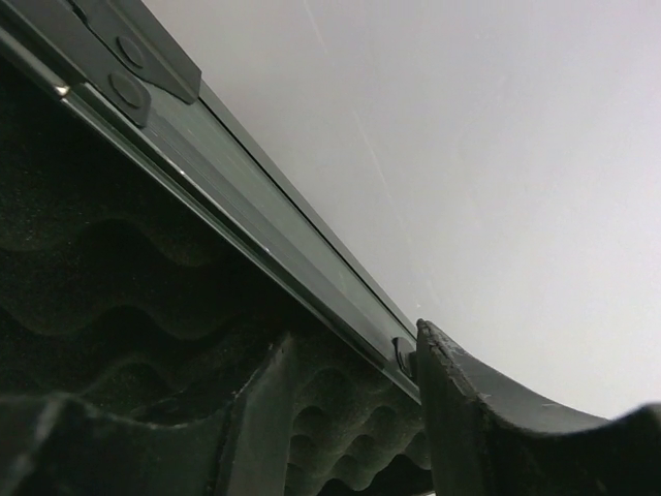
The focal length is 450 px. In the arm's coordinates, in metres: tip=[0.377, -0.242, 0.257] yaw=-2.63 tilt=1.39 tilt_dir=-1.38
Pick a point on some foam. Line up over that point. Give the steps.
Foam: at (42, 258)
Going straight down, the gripper lands at: (359, 333)
Gap right in the picture ≈ -0.078 m
Gap up in the picture ≈ 0.007 m
Picture right, in the arm's axes = (cos(yaw), sin(yaw)) = (cos(-2.63), sin(-2.63)) = (-0.872, -0.490)
Picture up, in the arm's axes = (-sin(yaw), cos(yaw)) = (0.490, -0.872)
Move = gap right · picture right + gap up · picture up = -0.078 · (-0.872, -0.490) + 0.007 · (0.490, -0.872) = (0.071, 0.032) m
Goal = tip + move = (0.377, -0.242) + (0.071, 0.032) = (0.448, -0.210) m
Length of the move = √(0.071² + 0.032²) = 0.078 m
Lined up before the move (within 0.02 m)? 0.078 ≥ 0.02, so no
